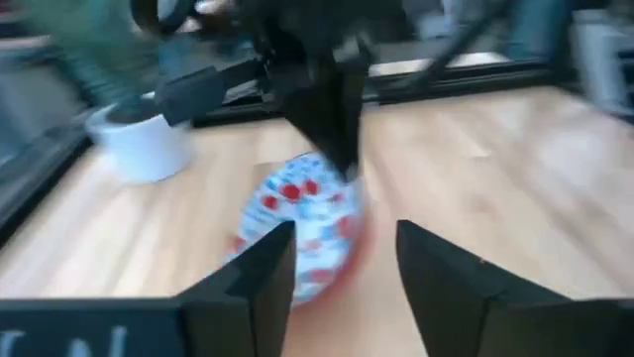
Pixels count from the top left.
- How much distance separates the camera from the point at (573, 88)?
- approximately 0.489 metres
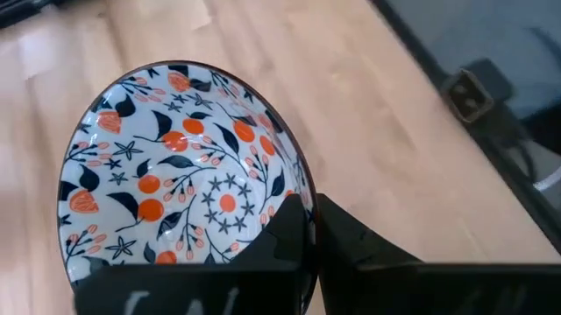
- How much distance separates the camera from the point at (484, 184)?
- approximately 0.281 metres
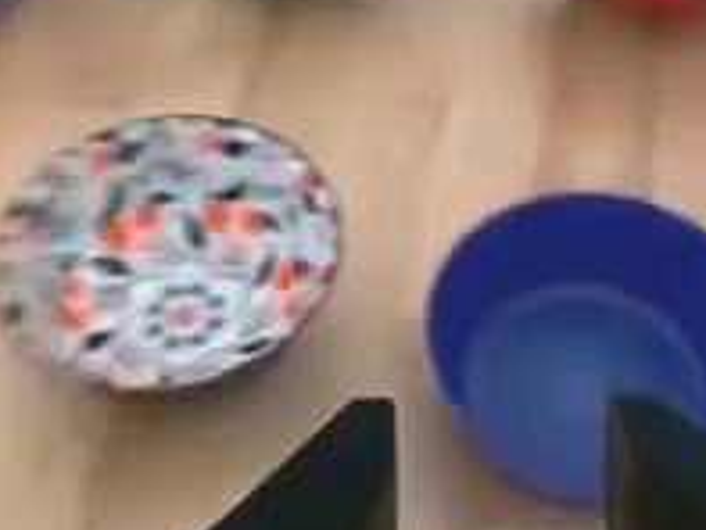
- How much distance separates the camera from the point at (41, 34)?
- approximately 0.547 metres
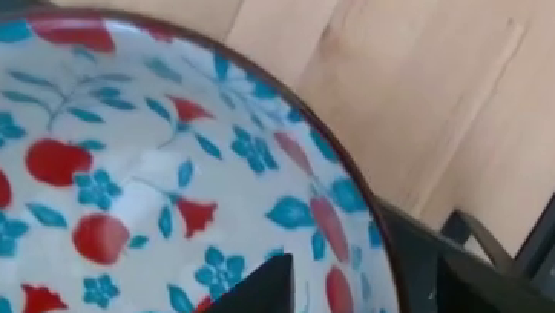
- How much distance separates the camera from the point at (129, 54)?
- approximately 0.107 metres
